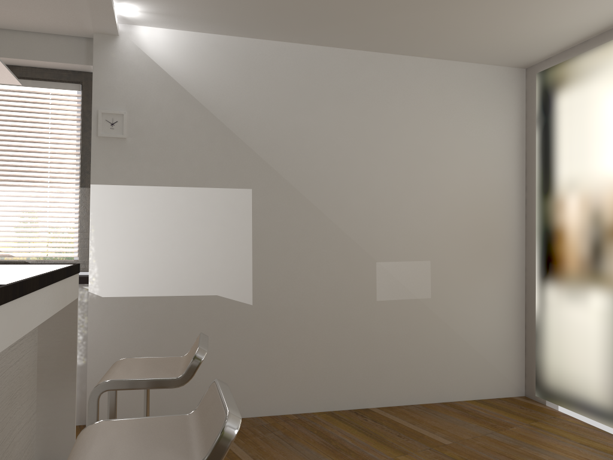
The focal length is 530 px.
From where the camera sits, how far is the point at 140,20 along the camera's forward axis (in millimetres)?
3575

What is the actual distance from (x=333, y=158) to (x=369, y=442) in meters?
2.01

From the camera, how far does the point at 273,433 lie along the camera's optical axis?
3.51 m

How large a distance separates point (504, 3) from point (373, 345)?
2530 millimetres

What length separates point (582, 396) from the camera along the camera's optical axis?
381cm

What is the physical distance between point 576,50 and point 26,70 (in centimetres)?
398

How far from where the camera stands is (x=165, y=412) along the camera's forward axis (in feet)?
12.1

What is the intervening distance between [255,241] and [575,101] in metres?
2.57

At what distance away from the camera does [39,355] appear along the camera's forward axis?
298 cm

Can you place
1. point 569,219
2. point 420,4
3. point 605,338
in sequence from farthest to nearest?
point 569,219
point 605,338
point 420,4

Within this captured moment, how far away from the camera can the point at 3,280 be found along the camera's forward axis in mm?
1881

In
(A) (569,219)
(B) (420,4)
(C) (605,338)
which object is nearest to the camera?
(B) (420,4)

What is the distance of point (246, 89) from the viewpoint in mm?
3864

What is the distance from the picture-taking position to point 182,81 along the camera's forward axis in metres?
3.74

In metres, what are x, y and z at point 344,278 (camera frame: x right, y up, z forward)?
(0.29, -0.37, 4.04)

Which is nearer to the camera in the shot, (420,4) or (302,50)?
(420,4)

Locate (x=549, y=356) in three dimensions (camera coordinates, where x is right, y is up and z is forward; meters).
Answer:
(1.89, -0.98, 4.14)

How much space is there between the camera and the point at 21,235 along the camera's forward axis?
3728mm

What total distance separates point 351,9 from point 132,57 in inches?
60.1

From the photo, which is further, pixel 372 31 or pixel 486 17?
pixel 372 31

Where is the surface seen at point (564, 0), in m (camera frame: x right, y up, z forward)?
(1.57, 1.39, 3.22)

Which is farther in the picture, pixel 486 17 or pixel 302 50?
pixel 302 50

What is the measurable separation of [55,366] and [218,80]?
7.10ft
